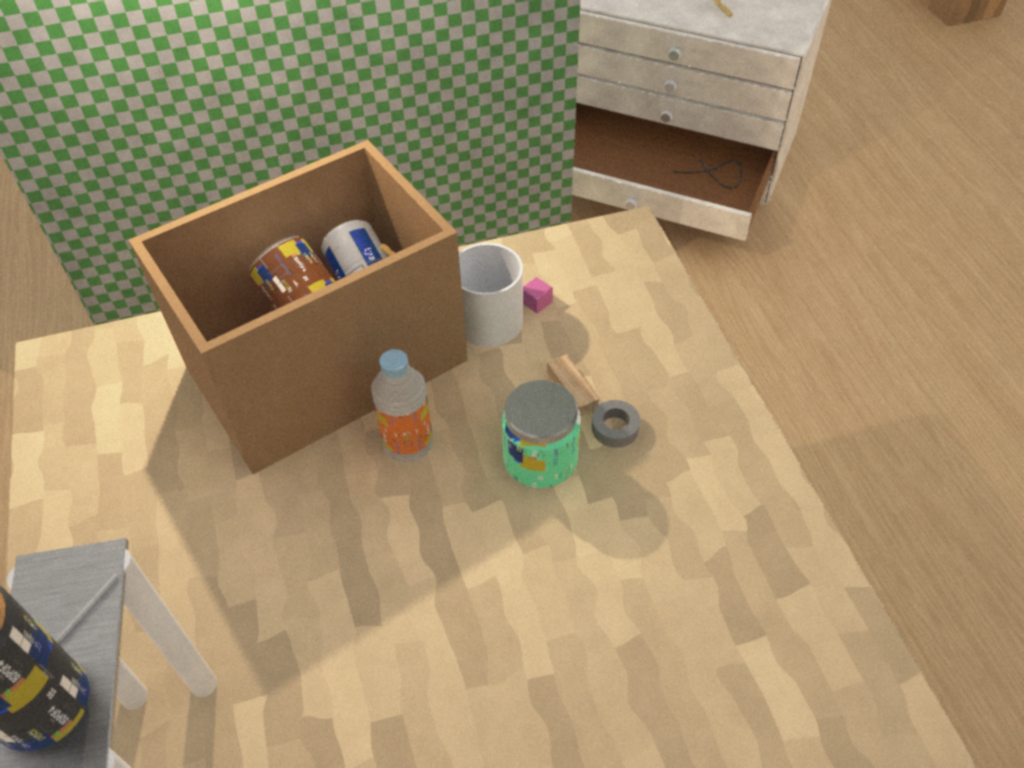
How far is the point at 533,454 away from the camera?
1025 millimetres

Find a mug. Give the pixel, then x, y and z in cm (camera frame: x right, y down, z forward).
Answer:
(491, 309), at (-2.5, -9.2, 116.3)

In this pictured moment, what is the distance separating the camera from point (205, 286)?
1.12m

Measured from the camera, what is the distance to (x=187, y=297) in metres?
1.12

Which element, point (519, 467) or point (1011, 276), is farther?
point (1011, 276)

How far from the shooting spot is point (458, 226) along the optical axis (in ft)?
5.84

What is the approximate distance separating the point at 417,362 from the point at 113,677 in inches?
21.61

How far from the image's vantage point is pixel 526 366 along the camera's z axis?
1196mm

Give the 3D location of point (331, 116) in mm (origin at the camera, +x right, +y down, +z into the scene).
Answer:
(-292, -432, 1520)

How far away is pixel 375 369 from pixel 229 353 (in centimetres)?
20.0

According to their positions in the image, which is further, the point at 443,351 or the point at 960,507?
the point at 960,507

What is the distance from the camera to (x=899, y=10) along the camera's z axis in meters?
2.83

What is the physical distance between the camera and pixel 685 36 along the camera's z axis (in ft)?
6.71

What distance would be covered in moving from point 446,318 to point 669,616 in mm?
425

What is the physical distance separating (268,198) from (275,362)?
0.710ft

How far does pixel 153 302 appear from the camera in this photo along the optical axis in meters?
1.71

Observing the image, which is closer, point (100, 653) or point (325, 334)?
point (100, 653)

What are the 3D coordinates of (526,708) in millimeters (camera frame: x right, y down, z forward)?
(14, 319, 926)

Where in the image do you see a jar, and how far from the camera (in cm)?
(540,433), 100.7 cm
